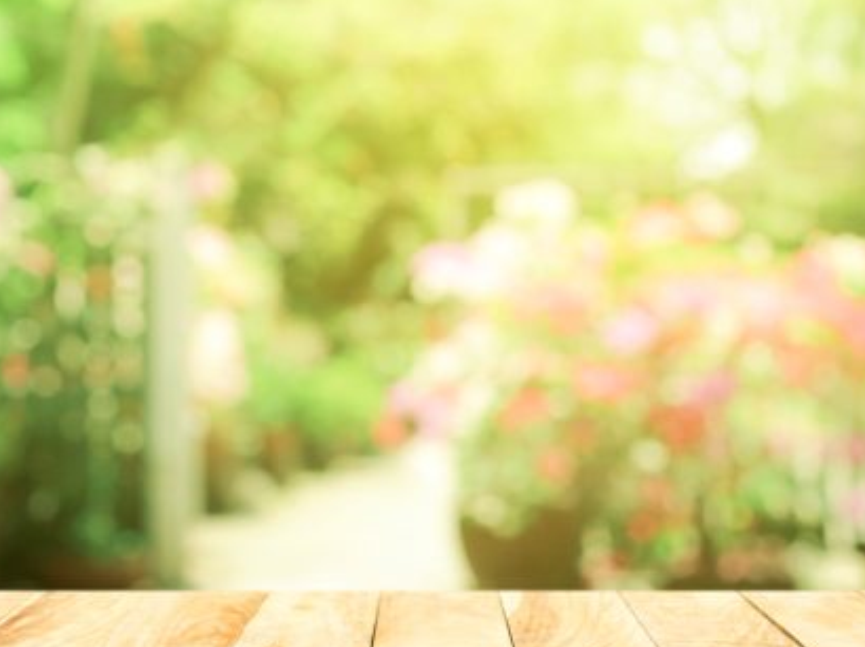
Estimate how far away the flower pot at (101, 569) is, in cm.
557.8
